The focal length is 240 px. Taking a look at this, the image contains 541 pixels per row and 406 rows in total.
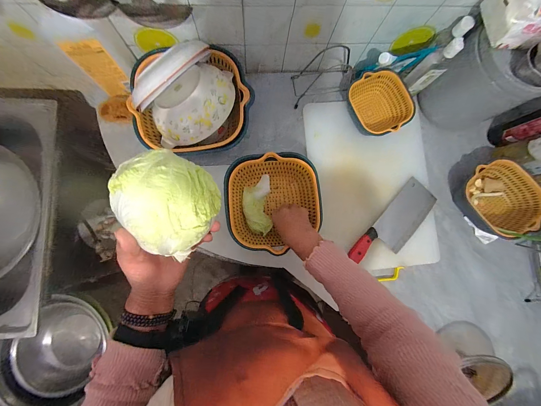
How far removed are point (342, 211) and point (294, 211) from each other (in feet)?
0.533

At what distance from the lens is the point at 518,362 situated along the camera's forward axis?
62.1 centimetres

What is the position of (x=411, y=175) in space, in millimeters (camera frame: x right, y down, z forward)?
(366, -72, 621)

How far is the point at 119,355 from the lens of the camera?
29.7 centimetres

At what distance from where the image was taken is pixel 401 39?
0.562 metres

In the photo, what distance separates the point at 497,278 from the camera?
0.644 metres

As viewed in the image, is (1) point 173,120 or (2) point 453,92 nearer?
(1) point 173,120

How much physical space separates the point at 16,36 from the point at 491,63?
936 mm

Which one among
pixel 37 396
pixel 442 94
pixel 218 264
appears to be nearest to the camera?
pixel 442 94

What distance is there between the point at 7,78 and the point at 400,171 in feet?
3.469

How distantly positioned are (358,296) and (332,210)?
271mm

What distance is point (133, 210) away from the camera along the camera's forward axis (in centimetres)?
23.6

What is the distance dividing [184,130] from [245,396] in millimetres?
455

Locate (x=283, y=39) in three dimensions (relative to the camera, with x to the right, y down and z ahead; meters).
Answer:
(0.028, -0.368, 0.537)

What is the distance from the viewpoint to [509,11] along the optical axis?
40.5 centimetres

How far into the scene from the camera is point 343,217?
0.598 m

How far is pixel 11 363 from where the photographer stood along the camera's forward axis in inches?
29.36

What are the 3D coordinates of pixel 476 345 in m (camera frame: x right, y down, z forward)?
(0.543, 0.376, 0.629)

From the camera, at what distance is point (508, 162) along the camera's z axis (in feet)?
1.945

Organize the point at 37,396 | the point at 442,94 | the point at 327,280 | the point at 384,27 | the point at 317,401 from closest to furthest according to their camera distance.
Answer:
the point at 317,401, the point at 327,280, the point at 384,27, the point at 442,94, the point at 37,396

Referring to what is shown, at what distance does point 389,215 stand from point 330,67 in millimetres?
417

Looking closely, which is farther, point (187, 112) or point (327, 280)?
point (187, 112)

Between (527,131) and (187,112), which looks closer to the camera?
(187,112)
